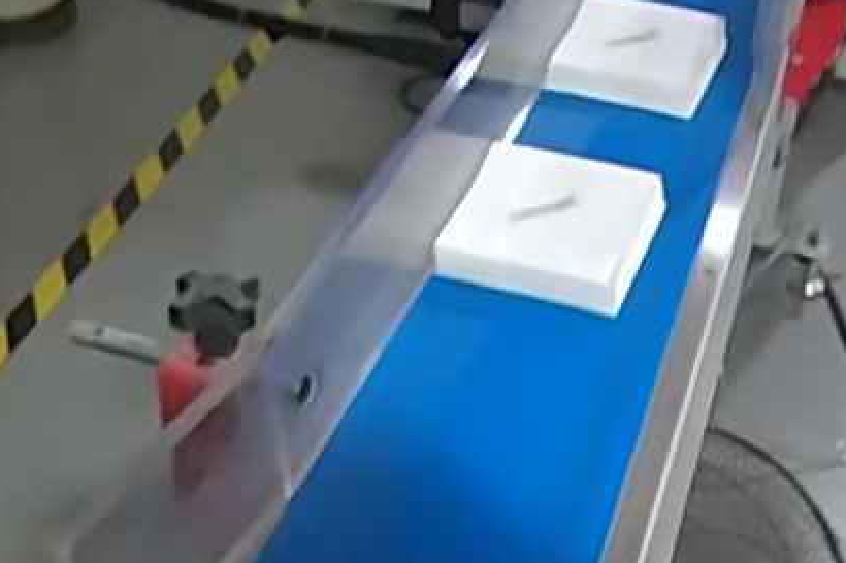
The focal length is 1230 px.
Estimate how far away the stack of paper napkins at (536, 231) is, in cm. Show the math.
Edges: (459, 203), (648, 250)
Real span ≈ 12.2 cm
Span in the image = sqrt((648 - 459)^2 + (250 - 203)^2) = 195 px
Distance from the camera = focal length * real span / span in the image = 1230 * 12.2 / 195 = 77.0 cm
